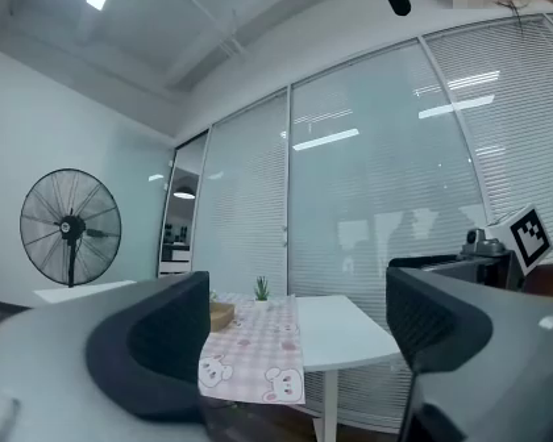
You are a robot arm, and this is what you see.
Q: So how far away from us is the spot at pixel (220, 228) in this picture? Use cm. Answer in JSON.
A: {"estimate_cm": 172.8}
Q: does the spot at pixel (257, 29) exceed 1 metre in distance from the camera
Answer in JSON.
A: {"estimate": true}
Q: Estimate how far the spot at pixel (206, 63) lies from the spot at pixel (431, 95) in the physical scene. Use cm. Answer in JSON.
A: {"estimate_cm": 296.3}
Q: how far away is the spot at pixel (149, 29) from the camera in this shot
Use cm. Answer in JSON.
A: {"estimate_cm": 161.9}
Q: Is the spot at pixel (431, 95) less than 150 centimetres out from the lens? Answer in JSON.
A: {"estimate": true}
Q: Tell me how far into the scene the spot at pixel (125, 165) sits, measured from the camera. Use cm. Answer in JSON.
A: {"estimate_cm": 216.4}
